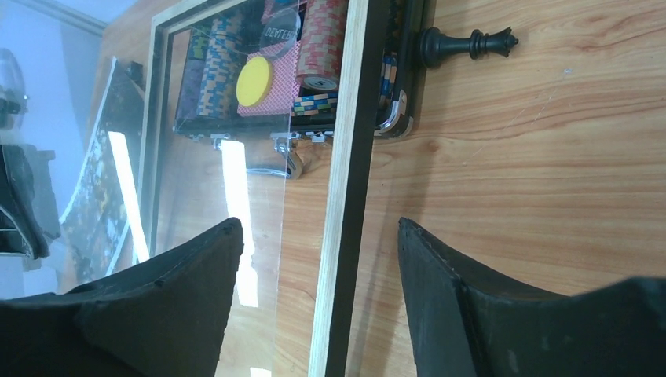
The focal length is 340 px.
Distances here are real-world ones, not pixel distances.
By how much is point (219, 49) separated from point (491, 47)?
0.852 ft

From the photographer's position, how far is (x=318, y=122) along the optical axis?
0.799 ft

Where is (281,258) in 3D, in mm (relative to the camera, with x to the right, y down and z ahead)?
(-43, 64, 303)

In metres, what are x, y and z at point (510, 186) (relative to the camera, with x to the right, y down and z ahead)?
(0.104, 0.000, 0.192)

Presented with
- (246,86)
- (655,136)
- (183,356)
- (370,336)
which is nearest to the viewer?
(183,356)

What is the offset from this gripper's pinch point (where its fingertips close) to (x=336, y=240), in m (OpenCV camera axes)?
(0.010, 0.014, 0.050)

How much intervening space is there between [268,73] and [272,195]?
11.2 centimetres

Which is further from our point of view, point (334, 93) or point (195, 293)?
point (334, 93)

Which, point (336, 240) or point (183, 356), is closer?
point (183, 356)

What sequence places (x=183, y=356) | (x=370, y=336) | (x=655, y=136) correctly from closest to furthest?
(x=183, y=356)
(x=655, y=136)
(x=370, y=336)

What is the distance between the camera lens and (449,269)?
0.285 ft

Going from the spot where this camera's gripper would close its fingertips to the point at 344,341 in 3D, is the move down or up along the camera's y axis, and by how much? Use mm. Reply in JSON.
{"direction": "down", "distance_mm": 79}

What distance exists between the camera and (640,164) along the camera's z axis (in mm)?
158

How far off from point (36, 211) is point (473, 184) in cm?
37.2

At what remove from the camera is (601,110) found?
0.558 ft

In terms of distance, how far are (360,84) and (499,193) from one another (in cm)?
10.3

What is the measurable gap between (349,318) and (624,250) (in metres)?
0.147

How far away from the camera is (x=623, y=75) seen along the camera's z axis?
0.546 ft

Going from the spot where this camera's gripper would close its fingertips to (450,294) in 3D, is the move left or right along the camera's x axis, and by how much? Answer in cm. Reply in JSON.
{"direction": "right", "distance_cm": 3.4}

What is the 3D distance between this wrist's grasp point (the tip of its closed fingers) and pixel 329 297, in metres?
0.071

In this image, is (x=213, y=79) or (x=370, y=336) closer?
(x=370, y=336)

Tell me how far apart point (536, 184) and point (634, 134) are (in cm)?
4.7

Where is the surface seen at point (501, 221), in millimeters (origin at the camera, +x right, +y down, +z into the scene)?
(99, 20, 193)

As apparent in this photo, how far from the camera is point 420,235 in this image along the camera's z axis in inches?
4.57

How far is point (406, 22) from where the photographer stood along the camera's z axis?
8.35 inches

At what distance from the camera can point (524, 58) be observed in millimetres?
197

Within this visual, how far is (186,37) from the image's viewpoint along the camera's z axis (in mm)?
379
